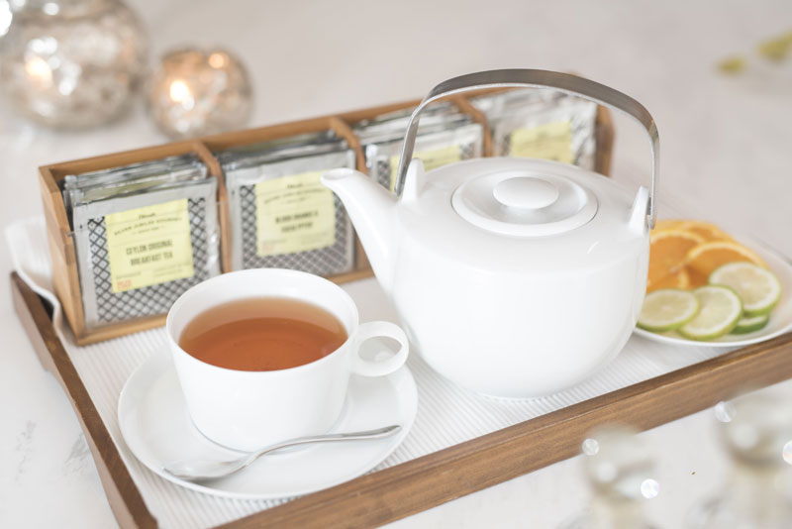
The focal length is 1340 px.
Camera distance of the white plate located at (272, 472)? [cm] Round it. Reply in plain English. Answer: The z-distance from the camera to the white plate located at (272, 472) is 72 centimetres.
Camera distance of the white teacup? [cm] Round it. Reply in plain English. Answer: The z-distance from the camera to the white teacup is 70 centimetres.
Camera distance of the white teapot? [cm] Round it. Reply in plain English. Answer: The z-distance from the camera to the white teapot is 71 centimetres.
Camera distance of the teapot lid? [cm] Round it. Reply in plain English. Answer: The z-distance from the camera to the teapot lid is 73 centimetres.
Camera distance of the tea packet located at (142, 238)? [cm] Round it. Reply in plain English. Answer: The z-distance from the camera to the tea packet located at (142, 238) is 83 centimetres.
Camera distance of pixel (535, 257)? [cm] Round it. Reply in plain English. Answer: The z-distance from the camera to pixel (535, 257) is 71 centimetres.
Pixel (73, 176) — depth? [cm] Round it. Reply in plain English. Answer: Relative to the camera, pixel (73, 176) sits at a depth of 82 centimetres.
